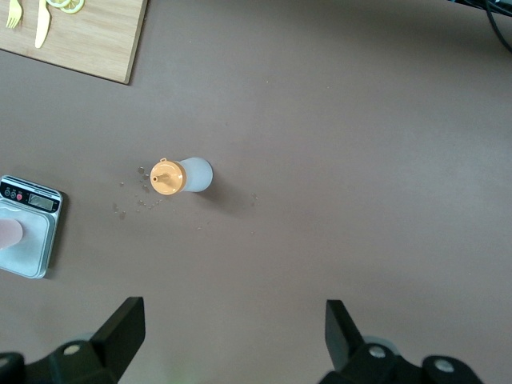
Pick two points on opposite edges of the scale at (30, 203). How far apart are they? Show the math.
Real span ≈ 19.7 cm
Edge pixels: (13, 272), (33, 183)
Span in pixels = √((33 − 13)² + (272 − 183)²) = 91 px
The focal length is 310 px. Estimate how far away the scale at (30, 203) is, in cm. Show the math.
Depth = focal length × real span / span in pixels = 310 × 19.7 / 91 = 67.1 cm
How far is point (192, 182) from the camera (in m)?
0.532
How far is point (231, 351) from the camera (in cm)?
66.9
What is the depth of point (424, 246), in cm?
60.9
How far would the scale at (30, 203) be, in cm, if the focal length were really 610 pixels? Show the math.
Depth = focal length × real span / span in pixels = 610 × 19.7 / 91 = 132.1 cm
